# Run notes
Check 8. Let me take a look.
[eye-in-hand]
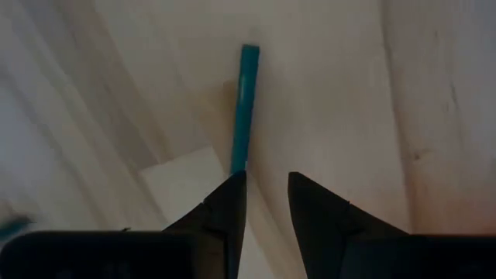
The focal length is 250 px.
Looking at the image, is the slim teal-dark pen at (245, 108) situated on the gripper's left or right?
Left.

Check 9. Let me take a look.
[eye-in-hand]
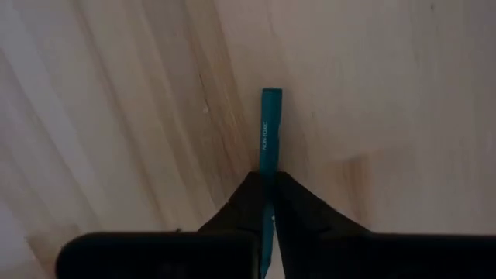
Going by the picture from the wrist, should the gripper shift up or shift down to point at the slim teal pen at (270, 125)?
Up.

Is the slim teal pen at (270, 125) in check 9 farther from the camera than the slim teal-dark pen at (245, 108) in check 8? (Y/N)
N.

